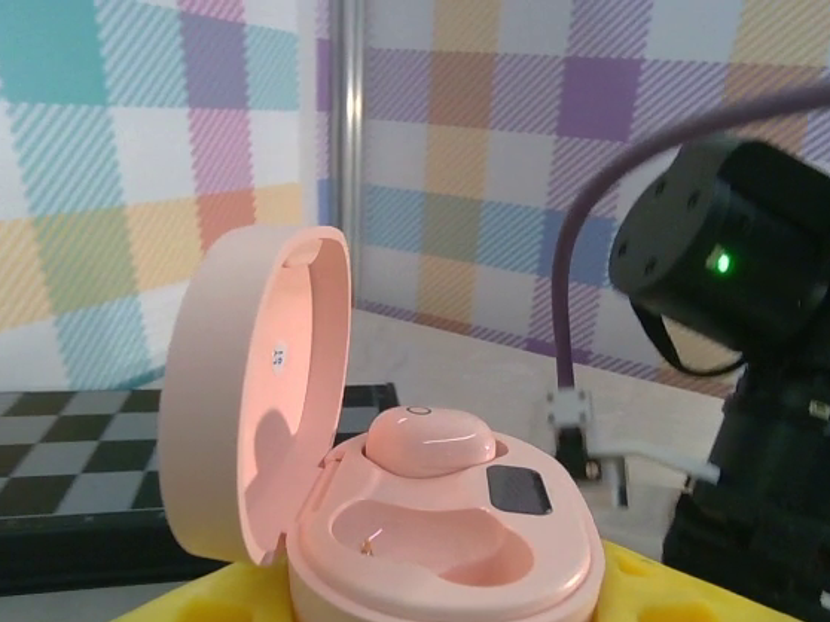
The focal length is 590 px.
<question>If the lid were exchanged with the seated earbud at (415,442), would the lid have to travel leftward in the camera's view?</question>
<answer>no</answer>
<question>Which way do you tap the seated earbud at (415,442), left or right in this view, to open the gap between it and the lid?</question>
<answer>right</answer>
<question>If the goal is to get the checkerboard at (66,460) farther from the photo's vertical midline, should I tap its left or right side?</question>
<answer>right</answer>
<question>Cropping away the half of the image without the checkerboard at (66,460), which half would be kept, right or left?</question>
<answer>left</answer>
